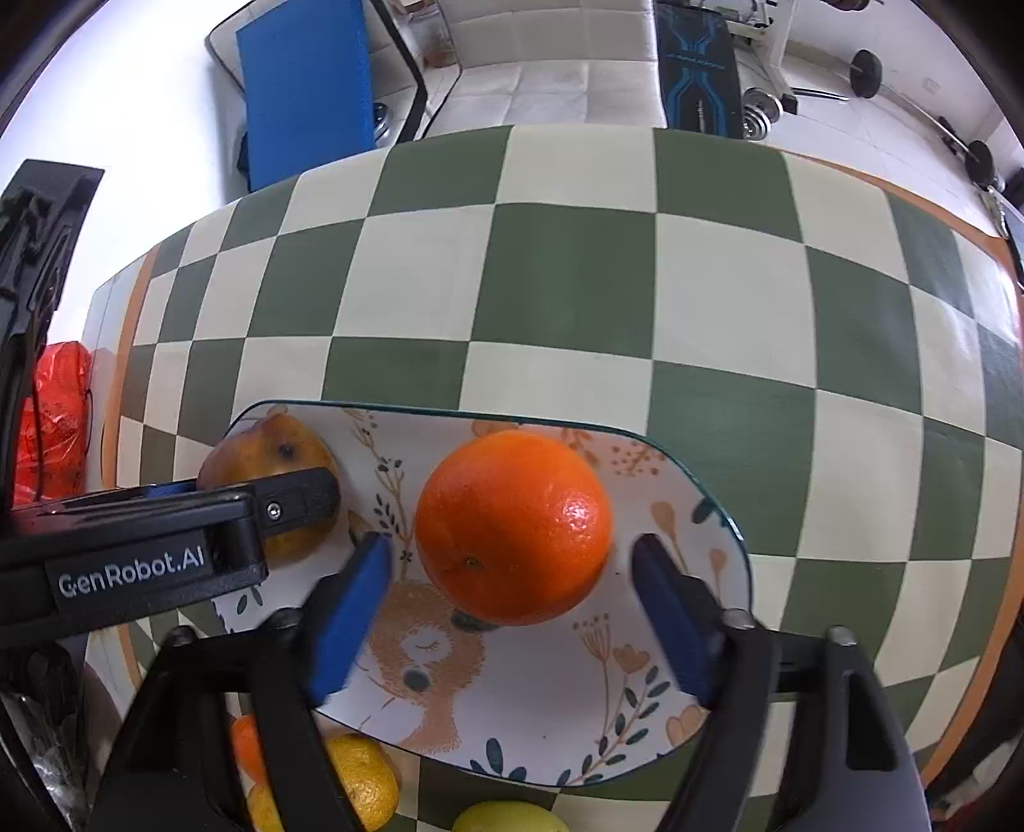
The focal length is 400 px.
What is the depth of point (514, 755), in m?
0.129
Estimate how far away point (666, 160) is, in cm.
15.3
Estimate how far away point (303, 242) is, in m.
0.200
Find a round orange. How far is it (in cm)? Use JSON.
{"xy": [513, 515], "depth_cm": 9.9}
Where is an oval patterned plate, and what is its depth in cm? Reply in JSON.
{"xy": [570, 700], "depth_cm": 13.7}
